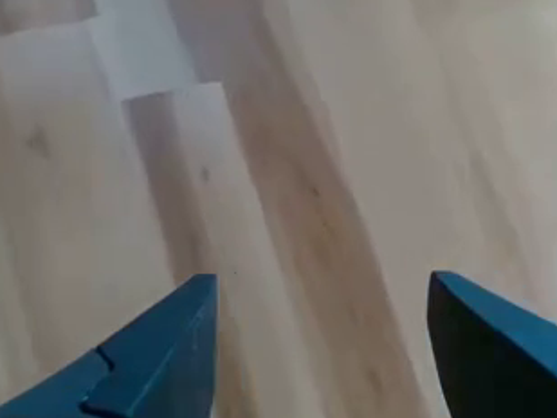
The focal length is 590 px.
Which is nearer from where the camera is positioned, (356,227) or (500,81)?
(356,227)

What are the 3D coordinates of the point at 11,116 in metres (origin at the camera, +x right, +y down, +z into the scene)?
(-0.111, -0.039, 0.240)

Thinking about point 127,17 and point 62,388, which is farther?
point 127,17

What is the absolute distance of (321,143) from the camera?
270mm

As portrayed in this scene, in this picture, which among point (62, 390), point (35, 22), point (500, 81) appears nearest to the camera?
point (62, 390)

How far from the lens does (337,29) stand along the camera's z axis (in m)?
0.283

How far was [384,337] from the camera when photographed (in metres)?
0.260

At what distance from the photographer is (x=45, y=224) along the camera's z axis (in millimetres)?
235

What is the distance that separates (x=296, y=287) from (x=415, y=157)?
86 mm

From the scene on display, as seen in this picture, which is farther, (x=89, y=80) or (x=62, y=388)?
(x=89, y=80)

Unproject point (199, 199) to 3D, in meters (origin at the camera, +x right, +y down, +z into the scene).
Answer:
(-0.034, -0.004, 0.252)

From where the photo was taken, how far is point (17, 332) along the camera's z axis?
226 mm

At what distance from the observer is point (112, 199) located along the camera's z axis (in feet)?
0.798

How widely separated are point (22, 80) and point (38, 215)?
58mm

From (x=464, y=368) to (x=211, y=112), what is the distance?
0.192 m

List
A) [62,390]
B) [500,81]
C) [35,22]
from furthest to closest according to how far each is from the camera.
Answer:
[500,81]
[35,22]
[62,390]

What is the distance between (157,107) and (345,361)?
0.137 meters

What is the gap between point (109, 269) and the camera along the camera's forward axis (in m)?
0.238

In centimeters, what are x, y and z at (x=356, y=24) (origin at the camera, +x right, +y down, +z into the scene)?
(3.8, -9.1, 28.6)

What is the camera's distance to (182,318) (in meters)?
0.086

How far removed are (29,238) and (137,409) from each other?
0.627 feet

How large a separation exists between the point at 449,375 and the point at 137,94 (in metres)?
0.197

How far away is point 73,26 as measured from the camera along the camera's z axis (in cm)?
25.3
